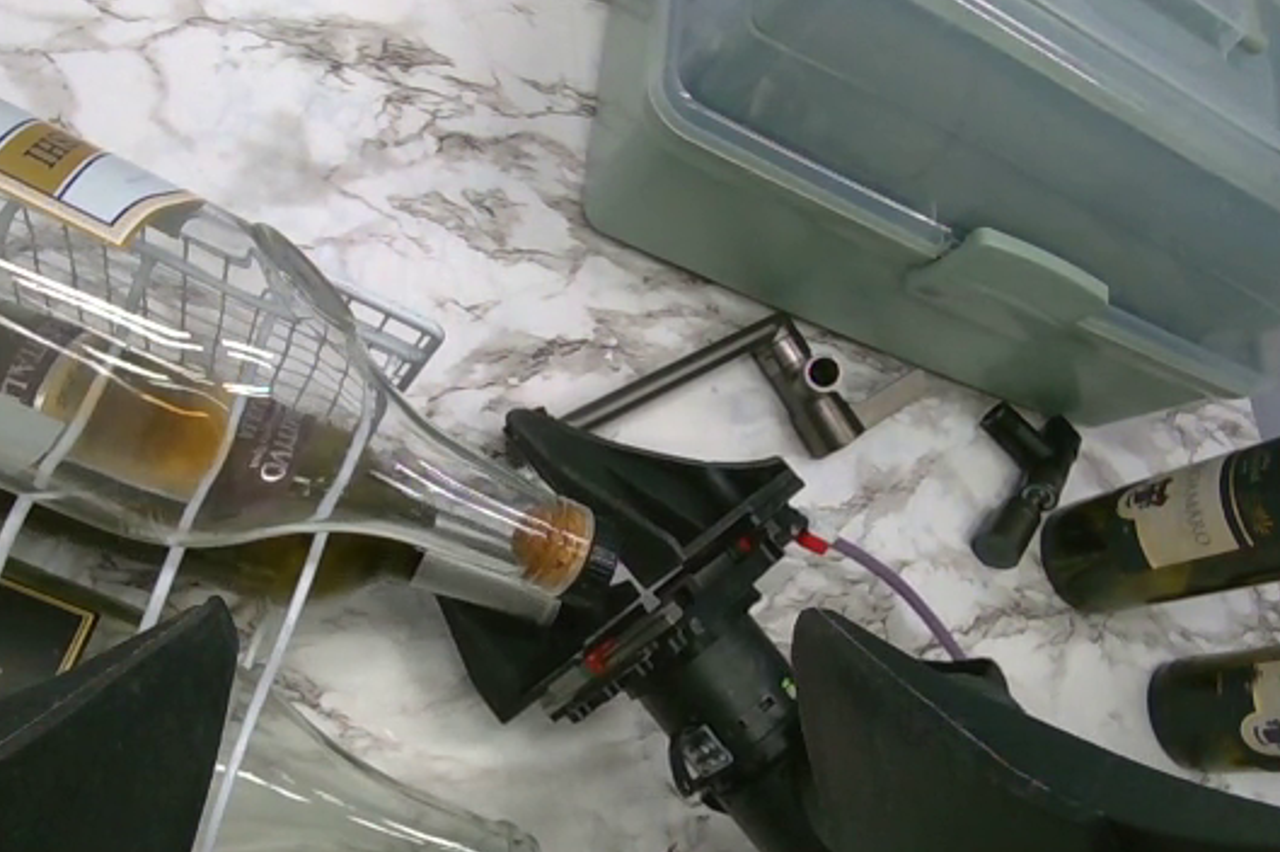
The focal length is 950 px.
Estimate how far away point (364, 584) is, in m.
0.384
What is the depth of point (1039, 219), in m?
0.454
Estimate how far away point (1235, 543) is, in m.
0.498
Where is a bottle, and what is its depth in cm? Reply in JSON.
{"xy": [1232, 521], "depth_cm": 49.6}
